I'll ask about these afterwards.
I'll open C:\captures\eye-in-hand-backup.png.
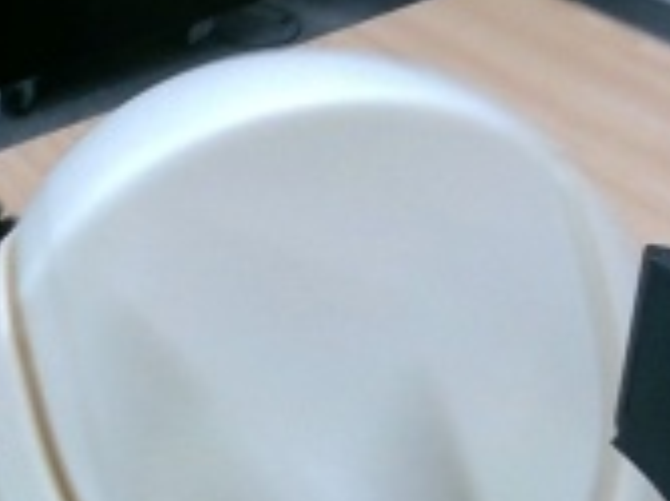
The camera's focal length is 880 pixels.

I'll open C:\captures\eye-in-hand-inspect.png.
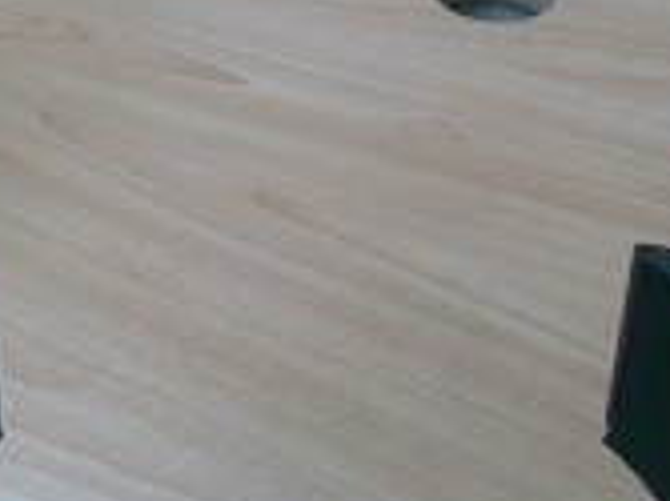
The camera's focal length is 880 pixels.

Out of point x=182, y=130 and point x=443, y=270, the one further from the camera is point x=182, y=130.
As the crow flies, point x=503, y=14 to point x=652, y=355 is 28.7 cm.
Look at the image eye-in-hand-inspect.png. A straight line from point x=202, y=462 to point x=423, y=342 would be 6.8 cm long.
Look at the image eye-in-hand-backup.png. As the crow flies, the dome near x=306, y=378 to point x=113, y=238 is 3.6 cm.
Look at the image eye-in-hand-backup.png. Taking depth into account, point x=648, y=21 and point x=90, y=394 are 184.3 cm apart.
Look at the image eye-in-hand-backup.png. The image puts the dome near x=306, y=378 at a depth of 13.1 cm.
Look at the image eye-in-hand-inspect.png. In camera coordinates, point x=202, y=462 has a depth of 21.3 cm.
